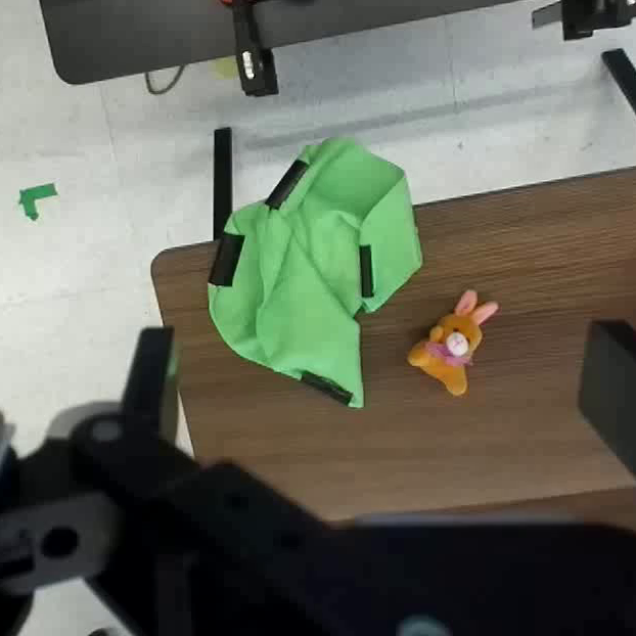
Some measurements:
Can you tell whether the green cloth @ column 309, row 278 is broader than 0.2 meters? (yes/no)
No.
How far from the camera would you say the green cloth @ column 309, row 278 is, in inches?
Looks like 26.0 inches.
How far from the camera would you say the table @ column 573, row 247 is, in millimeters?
It's roughly 643 millimeters from the lens.
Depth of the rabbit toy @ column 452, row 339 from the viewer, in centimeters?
It's 64.6 centimeters away.
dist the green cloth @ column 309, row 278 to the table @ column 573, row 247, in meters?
Straight line: 0.227 meters.
